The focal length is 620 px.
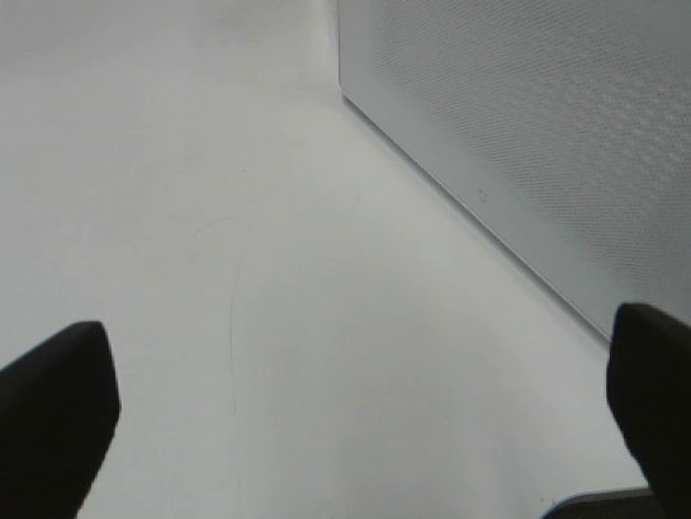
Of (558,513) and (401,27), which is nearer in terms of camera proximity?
(558,513)

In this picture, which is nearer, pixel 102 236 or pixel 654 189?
pixel 654 189

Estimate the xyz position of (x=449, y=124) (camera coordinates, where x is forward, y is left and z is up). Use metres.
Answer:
(0.423, -0.071, 0.092)

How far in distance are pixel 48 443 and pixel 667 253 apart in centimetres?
29.8

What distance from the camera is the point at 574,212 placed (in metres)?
0.358

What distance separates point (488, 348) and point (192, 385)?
184 millimetres

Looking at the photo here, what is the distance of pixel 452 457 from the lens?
36.0 centimetres

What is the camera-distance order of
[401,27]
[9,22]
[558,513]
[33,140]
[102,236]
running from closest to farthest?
[558,513]
[401,27]
[102,236]
[33,140]
[9,22]

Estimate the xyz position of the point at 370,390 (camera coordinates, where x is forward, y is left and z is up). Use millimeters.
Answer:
(384, -15, -79)

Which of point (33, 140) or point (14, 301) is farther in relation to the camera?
point (33, 140)

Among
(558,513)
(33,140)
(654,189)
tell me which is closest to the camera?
(654,189)

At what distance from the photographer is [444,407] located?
376 mm

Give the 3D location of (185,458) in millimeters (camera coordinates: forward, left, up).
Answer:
(364, 89, -111)

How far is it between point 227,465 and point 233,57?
37.5cm

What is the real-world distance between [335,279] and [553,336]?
147 millimetres

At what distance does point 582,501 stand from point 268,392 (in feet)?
0.608

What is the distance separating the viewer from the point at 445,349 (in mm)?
399

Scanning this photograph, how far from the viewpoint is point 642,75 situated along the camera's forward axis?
27.5 cm

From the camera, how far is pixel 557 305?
0.416 metres

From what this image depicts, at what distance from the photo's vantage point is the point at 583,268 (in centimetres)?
37.7

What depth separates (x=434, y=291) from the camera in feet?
1.391

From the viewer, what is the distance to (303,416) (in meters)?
0.376

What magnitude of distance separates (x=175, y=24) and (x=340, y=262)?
333 mm
